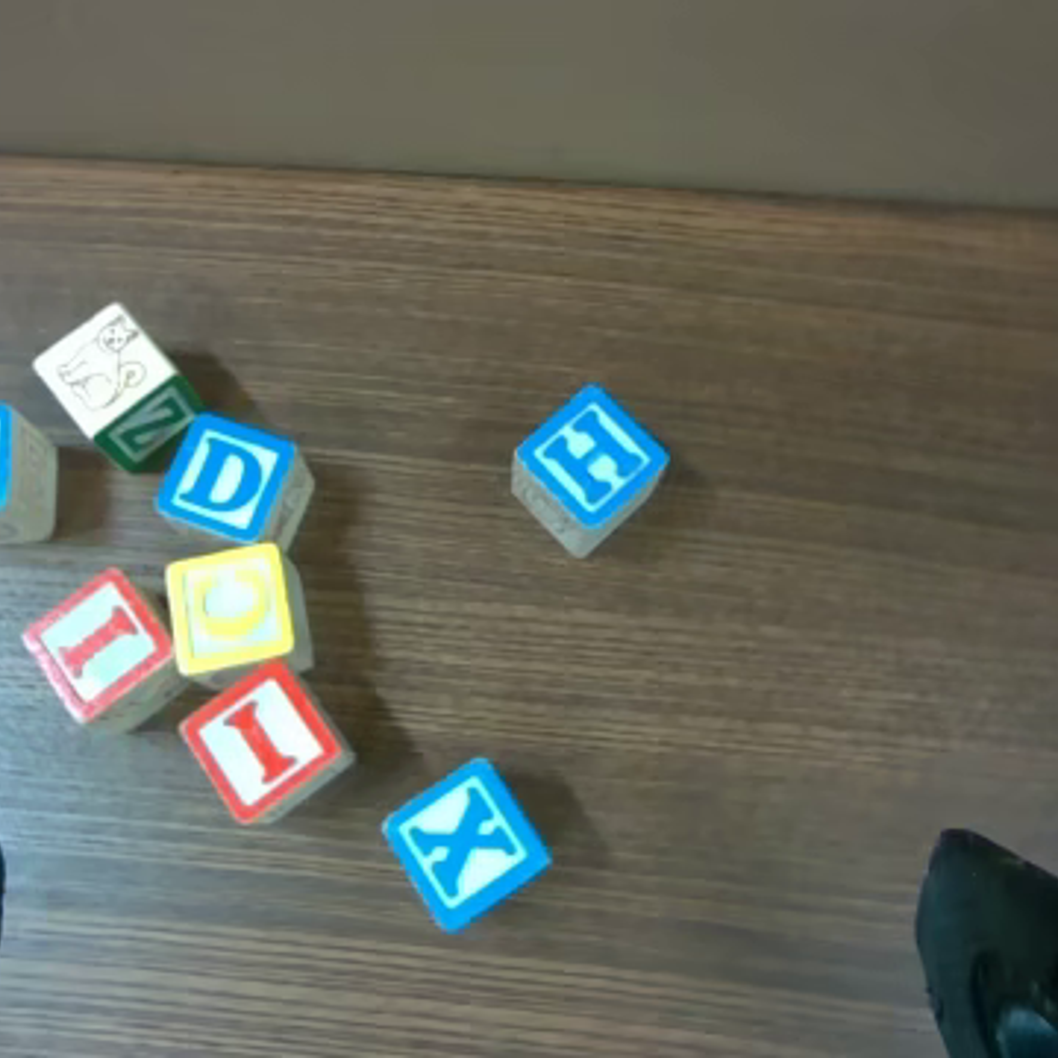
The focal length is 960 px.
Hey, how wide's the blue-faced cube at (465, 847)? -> 0.029 m
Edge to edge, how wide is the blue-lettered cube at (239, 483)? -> 0.037 m
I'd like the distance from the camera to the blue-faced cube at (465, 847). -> 0.222 m
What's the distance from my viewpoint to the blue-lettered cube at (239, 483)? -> 0.250 m
